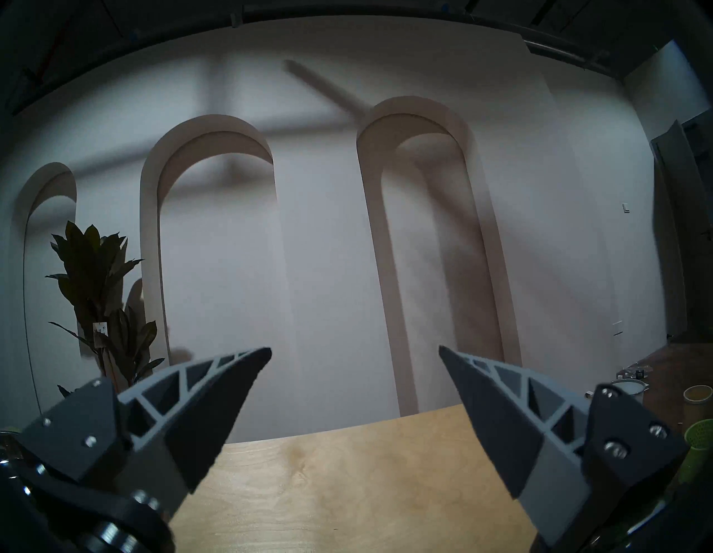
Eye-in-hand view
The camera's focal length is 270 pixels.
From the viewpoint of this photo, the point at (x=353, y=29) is 1.7 meters away.
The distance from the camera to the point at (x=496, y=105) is 1.8 meters.
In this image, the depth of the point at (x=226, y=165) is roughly 1.7 meters.
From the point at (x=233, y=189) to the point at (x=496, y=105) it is 1.9 meters.
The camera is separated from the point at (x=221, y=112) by 1.5 meters.
